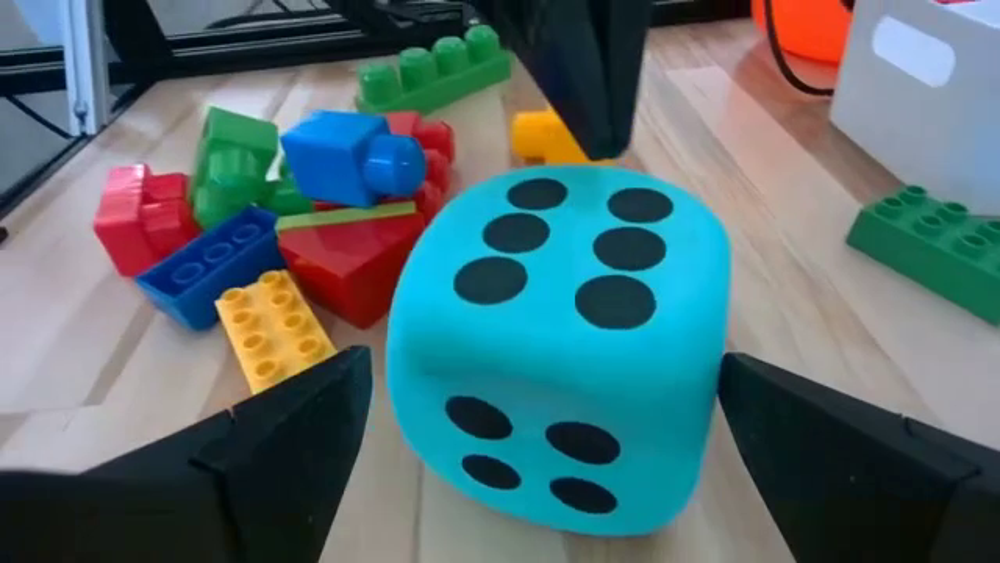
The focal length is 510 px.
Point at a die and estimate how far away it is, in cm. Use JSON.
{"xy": [557, 338], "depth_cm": 10.3}
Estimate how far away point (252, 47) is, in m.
0.47
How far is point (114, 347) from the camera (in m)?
0.23
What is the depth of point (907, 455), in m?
0.06
